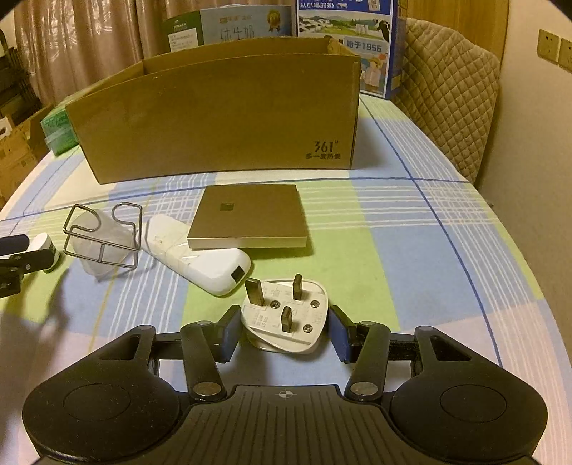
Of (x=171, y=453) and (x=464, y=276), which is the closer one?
(x=171, y=453)

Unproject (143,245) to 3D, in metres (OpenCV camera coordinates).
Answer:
(-0.124, -0.002, 0.210)

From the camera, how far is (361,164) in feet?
0.956

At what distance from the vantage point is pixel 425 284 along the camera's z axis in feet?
0.590

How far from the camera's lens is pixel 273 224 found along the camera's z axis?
0.202 meters

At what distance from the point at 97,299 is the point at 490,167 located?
100.6 cm

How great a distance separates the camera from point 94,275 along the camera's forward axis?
0.618 feet

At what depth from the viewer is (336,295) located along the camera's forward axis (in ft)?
0.589

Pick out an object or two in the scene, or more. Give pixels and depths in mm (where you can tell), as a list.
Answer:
- flat tan box [250,218]: 208 mm
- white three-pin plug [286,314]: 117 mm
- blue milk carton [347,43]
- checked tablecloth [410,228]: 219 mm
- open cardboard box [222,117]: 236 mm

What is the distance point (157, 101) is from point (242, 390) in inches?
10.52

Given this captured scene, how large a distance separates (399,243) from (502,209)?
74.7 centimetres

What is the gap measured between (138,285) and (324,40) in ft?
1.361

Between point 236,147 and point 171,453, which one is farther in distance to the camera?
point 236,147

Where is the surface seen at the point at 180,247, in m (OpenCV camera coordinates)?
(-0.081, 0.000, 0.195)

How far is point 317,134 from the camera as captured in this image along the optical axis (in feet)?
0.817

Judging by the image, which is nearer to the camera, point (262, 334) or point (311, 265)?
point (262, 334)

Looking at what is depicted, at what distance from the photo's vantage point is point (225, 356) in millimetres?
97

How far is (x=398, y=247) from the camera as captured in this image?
20.6cm
